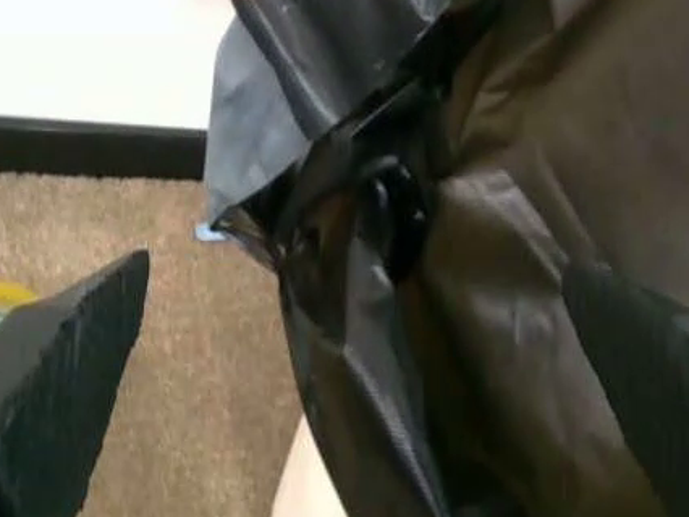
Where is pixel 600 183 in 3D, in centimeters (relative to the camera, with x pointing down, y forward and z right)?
(-2.3, 22.6, 10.7)

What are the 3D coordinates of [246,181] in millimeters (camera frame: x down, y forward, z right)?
(-28, 251, -48)

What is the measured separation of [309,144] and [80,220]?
0.367 meters

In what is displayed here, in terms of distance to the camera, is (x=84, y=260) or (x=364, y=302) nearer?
(x=364, y=302)

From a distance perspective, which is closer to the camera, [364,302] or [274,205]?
[364,302]

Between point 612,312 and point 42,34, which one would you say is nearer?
point 612,312

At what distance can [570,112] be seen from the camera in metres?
0.228

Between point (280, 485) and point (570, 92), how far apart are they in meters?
0.294

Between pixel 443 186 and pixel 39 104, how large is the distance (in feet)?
1.326

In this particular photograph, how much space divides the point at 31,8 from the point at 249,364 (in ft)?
0.973

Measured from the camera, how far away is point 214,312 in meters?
0.505

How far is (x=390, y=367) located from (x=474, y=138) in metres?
0.098

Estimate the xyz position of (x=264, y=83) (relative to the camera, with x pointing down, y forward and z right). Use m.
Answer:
(-0.058, 0.231, -0.036)

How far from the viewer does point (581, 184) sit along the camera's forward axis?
231mm

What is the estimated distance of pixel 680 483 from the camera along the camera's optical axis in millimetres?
90

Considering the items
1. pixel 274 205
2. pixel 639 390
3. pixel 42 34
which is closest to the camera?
pixel 639 390

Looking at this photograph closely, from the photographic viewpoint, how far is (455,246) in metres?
0.262

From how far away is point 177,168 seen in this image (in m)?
0.557

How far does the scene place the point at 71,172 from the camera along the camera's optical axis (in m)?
0.515

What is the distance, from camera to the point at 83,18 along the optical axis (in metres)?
0.438

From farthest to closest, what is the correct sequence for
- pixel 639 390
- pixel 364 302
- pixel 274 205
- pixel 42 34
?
pixel 42 34 → pixel 274 205 → pixel 364 302 → pixel 639 390

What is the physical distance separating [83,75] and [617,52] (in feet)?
1.435

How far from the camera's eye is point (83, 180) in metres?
0.522
